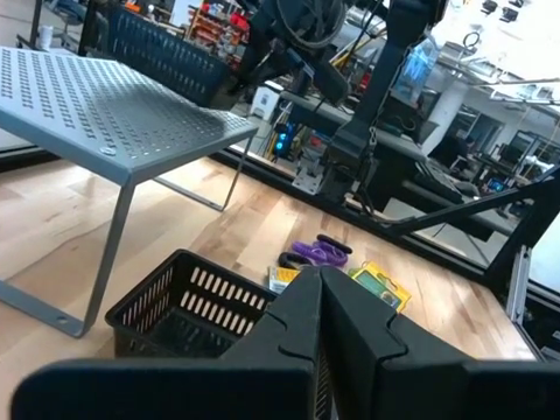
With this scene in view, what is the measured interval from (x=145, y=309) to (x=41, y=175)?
27.5 centimetres

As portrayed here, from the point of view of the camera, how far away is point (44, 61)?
371mm

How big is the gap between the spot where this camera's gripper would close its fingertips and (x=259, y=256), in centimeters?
38.9

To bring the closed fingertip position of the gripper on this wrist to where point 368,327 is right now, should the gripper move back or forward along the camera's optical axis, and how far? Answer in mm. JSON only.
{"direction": "back", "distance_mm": 41}

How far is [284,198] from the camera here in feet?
2.389

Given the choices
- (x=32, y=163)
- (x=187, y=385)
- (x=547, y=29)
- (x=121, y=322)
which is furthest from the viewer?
(x=547, y=29)

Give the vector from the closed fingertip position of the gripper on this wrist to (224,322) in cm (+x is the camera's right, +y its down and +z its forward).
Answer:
(-6.2, 8.2, 23.3)

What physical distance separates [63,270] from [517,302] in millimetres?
698

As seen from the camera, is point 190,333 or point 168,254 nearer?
point 190,333

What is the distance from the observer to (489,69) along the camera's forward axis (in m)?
3.176

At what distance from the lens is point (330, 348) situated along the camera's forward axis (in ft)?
0.292

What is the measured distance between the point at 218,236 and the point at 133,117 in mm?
206

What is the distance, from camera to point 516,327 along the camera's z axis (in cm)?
61.5

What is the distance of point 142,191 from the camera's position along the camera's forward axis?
52.2cm

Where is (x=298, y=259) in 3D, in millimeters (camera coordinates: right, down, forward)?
(25, 67, 510)

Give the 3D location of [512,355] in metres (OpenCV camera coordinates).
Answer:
(0.330, 0.206, 0.522)

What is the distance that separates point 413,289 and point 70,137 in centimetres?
51.9

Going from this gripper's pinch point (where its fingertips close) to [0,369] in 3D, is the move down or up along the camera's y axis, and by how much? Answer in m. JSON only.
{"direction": "down", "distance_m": 0.079}

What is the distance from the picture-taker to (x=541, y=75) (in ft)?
10.225

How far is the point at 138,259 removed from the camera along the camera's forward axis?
1.268 feet

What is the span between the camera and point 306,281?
0.092 metres

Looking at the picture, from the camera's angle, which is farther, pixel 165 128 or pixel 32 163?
pixel 32 163

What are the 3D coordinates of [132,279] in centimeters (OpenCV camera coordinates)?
(-13.8, 6.5, 35.5)

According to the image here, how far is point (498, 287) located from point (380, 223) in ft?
0.851

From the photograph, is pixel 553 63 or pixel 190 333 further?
pixel 553 63

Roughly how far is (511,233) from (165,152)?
26.97 inches

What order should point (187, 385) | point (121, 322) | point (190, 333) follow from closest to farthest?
point (187, 385)
point (121, 322)
point (190, 333)
